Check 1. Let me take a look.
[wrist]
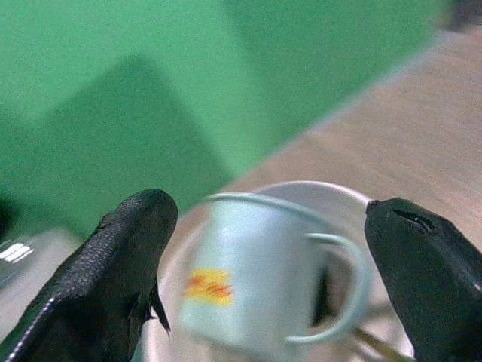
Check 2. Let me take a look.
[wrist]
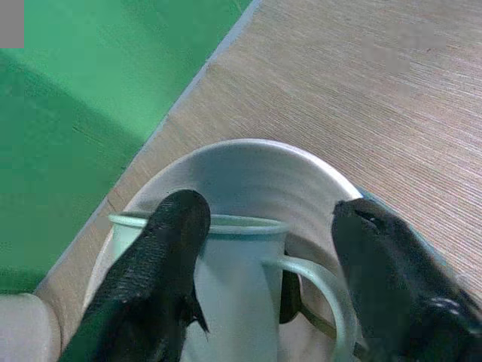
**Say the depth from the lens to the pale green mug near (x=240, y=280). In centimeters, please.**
The pale green mug near (x=240, y=280) lies at roughly 12.8 cm from the camera.

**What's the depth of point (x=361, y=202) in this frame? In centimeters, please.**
The distance between the lens and point (x=361, y=202) is 9.3 cm.

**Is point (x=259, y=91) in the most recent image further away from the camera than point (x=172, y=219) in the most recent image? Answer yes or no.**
yes

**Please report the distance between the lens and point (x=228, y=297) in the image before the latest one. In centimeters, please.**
Looking through the camera, point (x=228, y=297) in the image before the latest one is about 16.4 cm away.

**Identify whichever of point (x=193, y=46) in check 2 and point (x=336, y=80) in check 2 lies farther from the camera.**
Of point (x=193, y=46) in check 2 and point (x=336, y=80) in check 2, the one sitting further away is point (x=193, y=46) in check 2.

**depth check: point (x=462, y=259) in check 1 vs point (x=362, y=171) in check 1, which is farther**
Comparing point (x=362, y=171) in check 1 and point (x=462, y=259) in check 1, the more distant object is point (x=362, y=171) in check 1.

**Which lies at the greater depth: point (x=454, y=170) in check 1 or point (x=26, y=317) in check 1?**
Between point (x=454, y=170) in check 1 and point (x=26, y=317) in check 1, the object deeper in the scene is point (x=454, y=170) in check 1.

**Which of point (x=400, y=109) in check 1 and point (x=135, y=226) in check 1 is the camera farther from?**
Between point (x=400, y=109) in check 1 and point (x=135, y=226) in check 1, the one lying at greater depth is point (x=400, y=109) in check 1.

